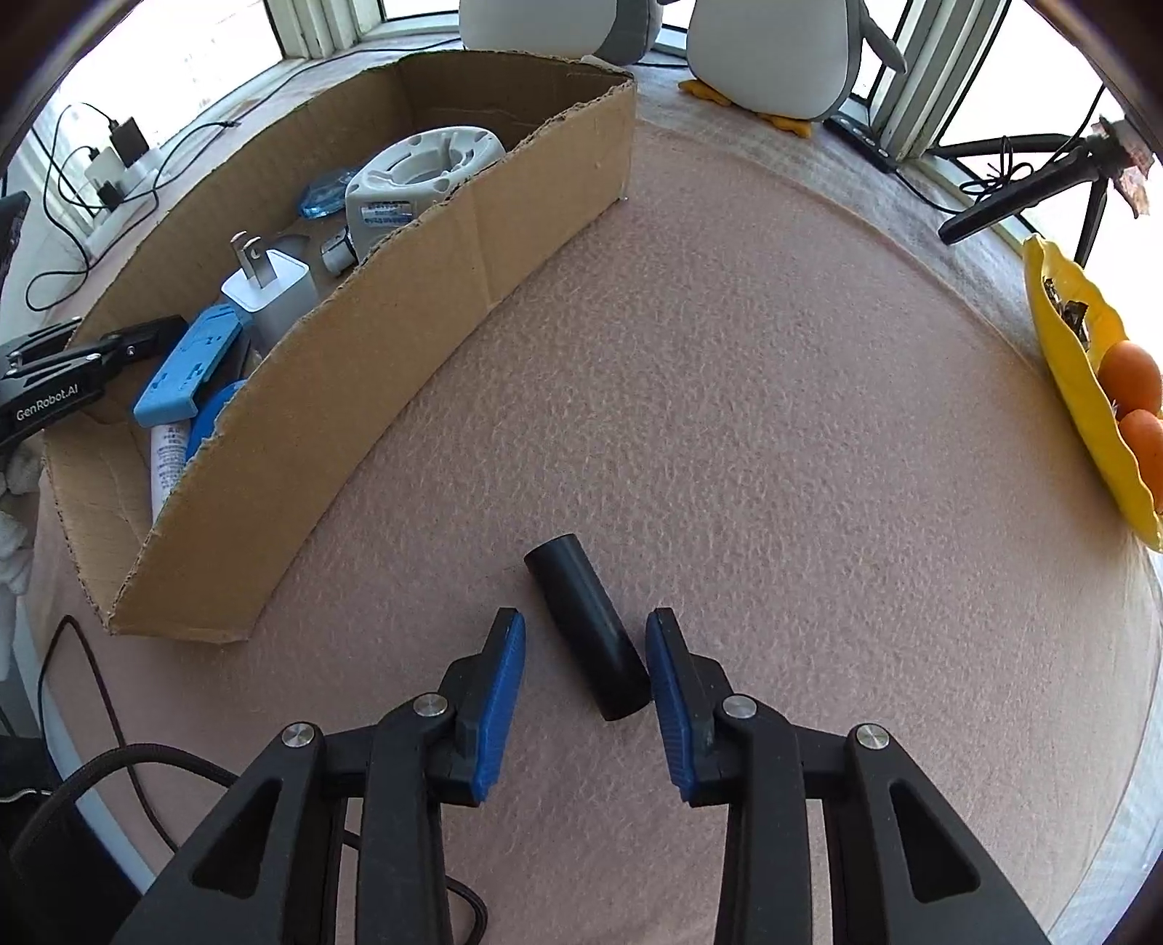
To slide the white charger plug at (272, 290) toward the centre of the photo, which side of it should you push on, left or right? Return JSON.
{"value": "left"}
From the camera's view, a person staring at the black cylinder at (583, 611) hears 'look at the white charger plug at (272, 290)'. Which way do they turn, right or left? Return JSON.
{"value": "left"}
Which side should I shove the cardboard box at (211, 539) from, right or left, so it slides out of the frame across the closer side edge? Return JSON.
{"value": "right"}
